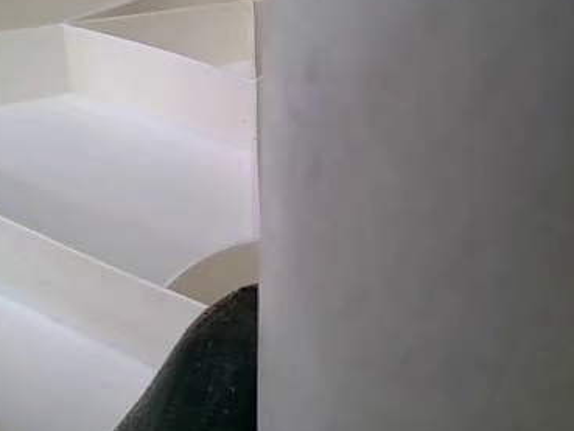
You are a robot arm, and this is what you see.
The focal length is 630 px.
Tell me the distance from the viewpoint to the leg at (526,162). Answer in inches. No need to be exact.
2
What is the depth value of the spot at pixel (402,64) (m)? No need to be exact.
0.05
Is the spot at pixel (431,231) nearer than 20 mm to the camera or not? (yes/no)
no
